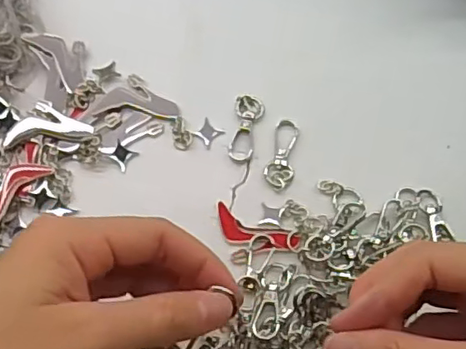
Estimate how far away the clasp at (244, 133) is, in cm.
32.8
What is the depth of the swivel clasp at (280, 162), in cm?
32.2
